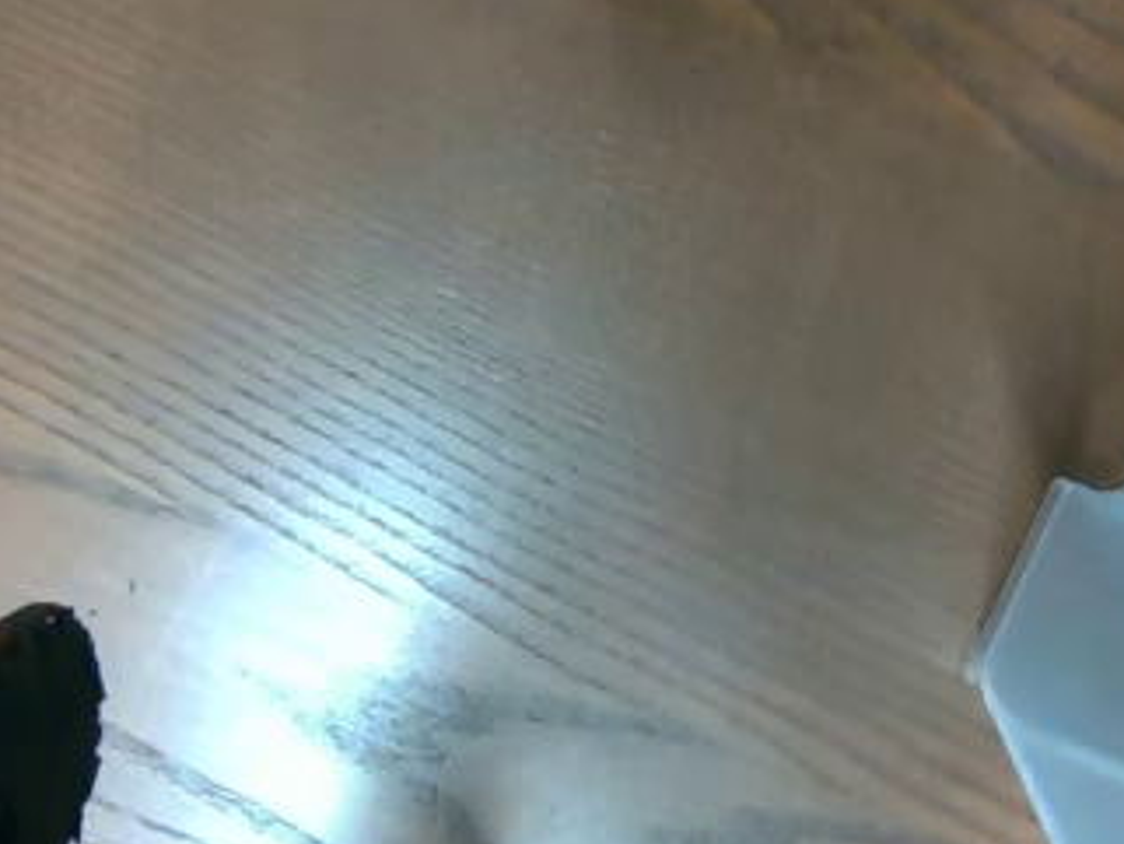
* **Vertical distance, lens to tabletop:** 30 cm
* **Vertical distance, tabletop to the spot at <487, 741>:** 0 cm
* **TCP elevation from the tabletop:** 21 cm
